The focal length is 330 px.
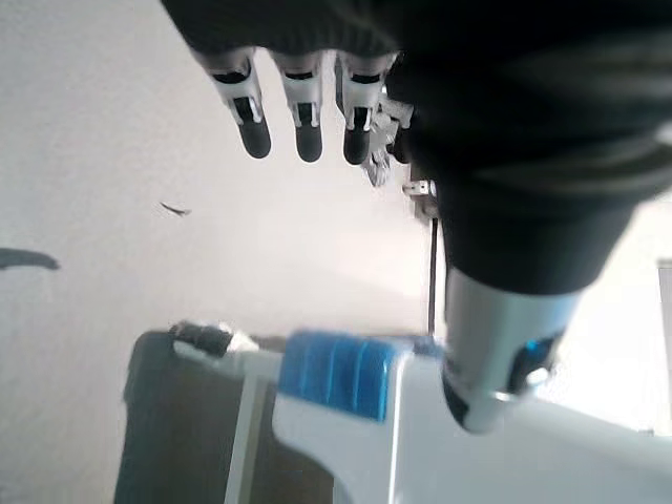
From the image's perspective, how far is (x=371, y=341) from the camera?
31.8 cm

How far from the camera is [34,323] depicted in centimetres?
45.5

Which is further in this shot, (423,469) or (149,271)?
(149,271)

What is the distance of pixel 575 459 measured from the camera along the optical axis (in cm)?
23.0

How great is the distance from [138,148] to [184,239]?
16.7cm

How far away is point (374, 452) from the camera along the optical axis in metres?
0.279

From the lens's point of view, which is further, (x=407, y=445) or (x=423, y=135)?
(x=407, y=445)

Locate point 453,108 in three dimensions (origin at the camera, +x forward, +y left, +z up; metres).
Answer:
(0.063, -0.021, 0.031)

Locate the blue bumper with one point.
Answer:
(338, 372)

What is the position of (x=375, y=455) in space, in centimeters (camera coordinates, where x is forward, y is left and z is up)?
(27.7, -2.8, -15.4)

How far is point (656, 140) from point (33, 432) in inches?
26.49

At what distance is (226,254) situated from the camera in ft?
2.278

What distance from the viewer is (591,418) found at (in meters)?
0.242

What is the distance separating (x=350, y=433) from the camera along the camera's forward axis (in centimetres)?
29.2

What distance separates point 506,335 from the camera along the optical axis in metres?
0.089

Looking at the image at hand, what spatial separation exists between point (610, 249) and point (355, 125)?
0.432 ft

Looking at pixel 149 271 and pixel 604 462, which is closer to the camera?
pixel 604 462

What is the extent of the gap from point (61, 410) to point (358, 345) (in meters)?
0.475
